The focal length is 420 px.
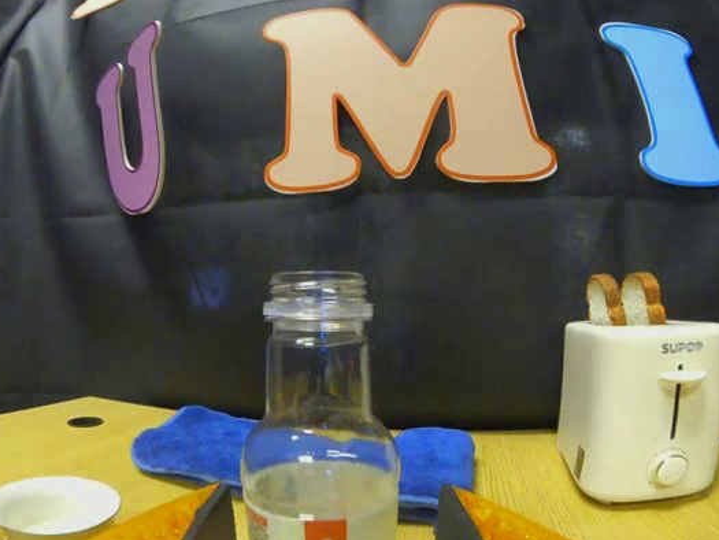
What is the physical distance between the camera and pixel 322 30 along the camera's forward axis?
48.8 centimetres

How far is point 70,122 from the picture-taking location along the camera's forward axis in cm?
51.0

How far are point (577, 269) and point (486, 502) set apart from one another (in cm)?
41.6

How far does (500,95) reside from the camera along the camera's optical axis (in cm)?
45.7

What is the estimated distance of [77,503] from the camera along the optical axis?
187 millimetres

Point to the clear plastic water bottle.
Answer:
(318, 487)

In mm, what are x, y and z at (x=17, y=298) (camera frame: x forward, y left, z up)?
(526, 597, -24)

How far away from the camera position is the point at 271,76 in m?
0.506

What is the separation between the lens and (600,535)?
0.206m

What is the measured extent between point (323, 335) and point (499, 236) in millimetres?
373

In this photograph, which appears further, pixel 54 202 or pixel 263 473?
pixel 54 202

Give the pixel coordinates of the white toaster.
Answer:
[645, 409]

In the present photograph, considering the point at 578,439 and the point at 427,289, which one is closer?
the point at 578,439

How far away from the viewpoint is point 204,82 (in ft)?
1.713

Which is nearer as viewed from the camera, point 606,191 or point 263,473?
point 263,473

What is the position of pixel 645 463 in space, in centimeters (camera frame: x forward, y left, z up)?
(23.9, -24.2, -16.8)

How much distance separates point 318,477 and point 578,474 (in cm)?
28.9

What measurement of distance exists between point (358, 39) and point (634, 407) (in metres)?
0.577

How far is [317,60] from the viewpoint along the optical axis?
0.493m
